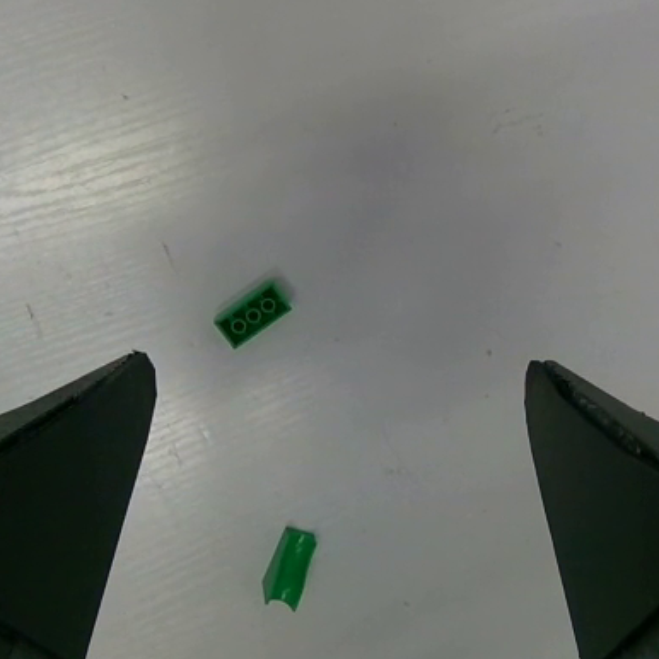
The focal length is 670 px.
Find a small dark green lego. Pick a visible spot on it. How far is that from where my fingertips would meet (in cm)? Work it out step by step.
Where the fingertips would meet: pixel (338, 370), depth ≈ 14.9 cm
Small dark green lego: pixel (267, 304), depth ≈ 30.2 cm
Ahead = object depth − fingertip depth = 30.2 − 14.9 = 15.3 cm
Right of the fingertips ≈ -3.8 cm
Down from the fingertips ≈ -1.2 cm
Total distance = √(ahead² + right² + down²) = √(15.3² + (-3.8)² + (-1.2)²) = 15.8 cm
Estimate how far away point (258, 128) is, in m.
0.294
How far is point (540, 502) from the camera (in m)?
0.360
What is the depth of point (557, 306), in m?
0.340
